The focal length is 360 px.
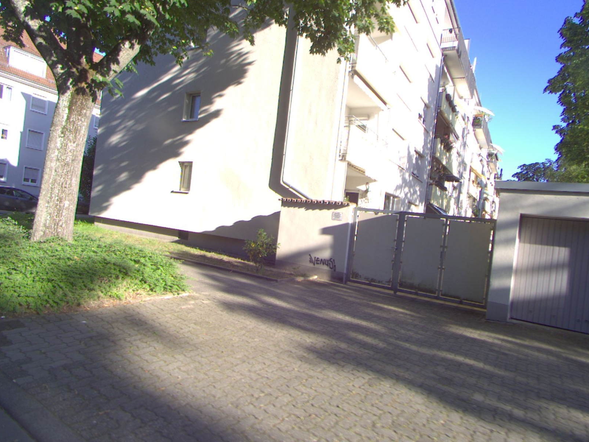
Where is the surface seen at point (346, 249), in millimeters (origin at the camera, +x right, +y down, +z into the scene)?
(1327, 691, 9188)

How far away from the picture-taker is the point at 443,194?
23527 millimetres

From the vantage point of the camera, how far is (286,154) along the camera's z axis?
11.8 meters

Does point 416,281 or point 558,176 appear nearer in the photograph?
point 416,281

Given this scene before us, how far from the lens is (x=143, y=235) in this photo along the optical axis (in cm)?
1614

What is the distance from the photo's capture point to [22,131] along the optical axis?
32016mm

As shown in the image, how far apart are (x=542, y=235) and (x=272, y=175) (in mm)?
8065

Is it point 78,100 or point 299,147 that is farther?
point 299,147

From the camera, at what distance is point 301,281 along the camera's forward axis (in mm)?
8771

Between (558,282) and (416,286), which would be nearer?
(558,282)

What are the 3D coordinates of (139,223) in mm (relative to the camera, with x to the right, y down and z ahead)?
(-6719, 122, 16226)

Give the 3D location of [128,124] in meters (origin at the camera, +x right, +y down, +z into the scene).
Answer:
(-7.39, -4.14, 16.86)

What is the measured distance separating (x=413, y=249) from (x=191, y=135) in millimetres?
9977

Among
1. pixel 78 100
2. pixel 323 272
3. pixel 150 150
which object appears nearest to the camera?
pixel 78 100

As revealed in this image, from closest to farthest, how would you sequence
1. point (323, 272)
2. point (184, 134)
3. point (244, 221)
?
point (323, 272)
point (244, 221)
point (184, 134)

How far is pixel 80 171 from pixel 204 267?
386 centimetres

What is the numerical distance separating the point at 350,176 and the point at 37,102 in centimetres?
3125

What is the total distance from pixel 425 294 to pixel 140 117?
1405 cm

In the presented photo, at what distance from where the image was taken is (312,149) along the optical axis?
11.5m

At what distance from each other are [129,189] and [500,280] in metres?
15.2

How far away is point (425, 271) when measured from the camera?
8.13 meters

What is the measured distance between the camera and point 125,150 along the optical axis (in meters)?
16.8

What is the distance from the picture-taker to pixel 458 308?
24.7ft
